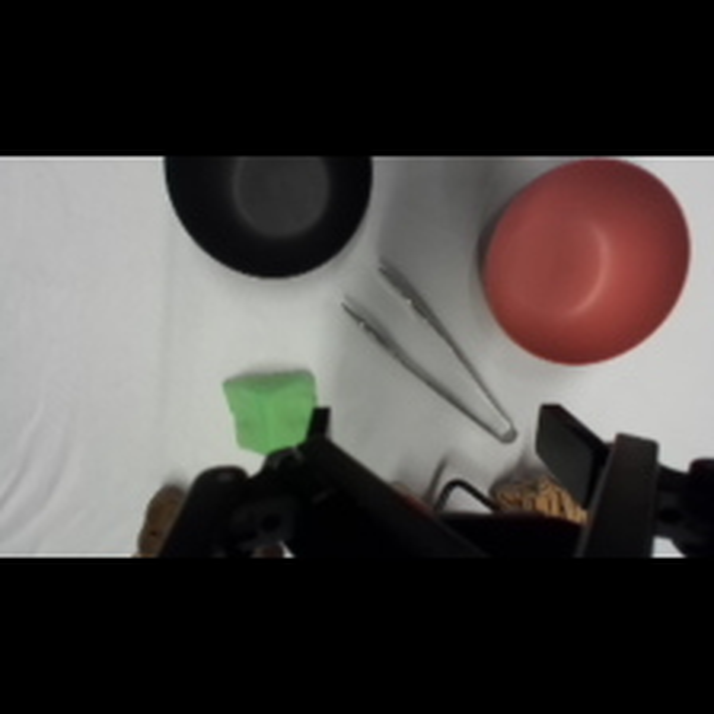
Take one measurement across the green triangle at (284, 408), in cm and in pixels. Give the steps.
True size: about 8.8 cm
Opposite edges: (235, 417), (316, 403)
Size in the image = sqrt((316 - 235)^2 + (417 - 403)^2) = 82 px
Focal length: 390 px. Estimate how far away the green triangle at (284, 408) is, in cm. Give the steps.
Distance = focal length * true size / size in the image = 390 * 8.8 / 82 = 41.9 cm
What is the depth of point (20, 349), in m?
0.422
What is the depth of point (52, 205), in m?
0.389
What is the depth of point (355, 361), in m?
0.418
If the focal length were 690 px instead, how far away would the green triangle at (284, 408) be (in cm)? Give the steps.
Distance = focal length * true size / size in the image = 690 * 8.8 / 82 = 74.0 cm
